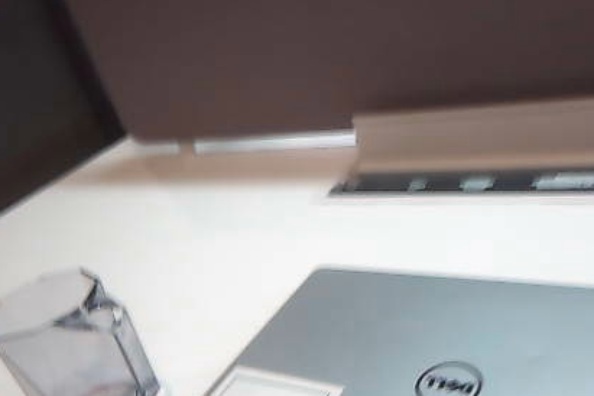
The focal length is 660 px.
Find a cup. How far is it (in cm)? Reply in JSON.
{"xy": [62, 336], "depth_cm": 41.9}
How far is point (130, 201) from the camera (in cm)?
87.6
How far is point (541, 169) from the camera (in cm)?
66.0
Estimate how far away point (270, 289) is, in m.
0.589
